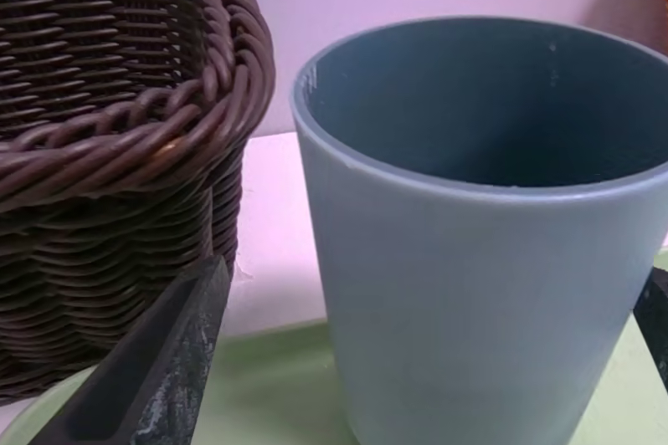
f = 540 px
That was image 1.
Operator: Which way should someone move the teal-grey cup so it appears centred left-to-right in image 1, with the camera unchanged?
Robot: left
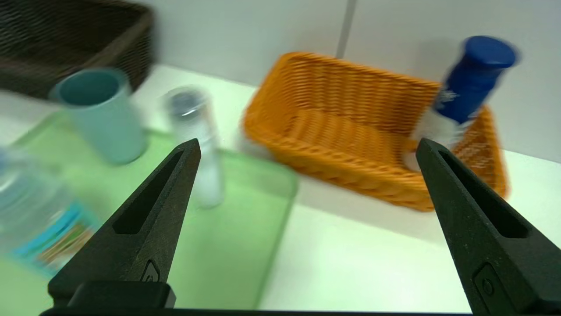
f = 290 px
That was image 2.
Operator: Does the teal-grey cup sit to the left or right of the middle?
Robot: left
